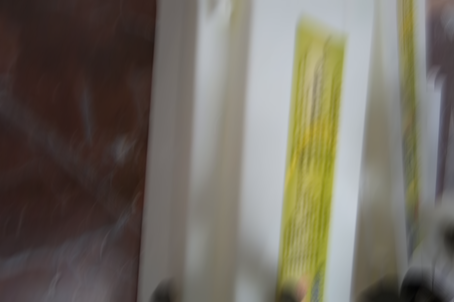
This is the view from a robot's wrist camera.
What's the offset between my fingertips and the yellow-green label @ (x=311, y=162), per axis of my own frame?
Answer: Right: 3.5cm, up: 4.6cm, forward: 2.4cm
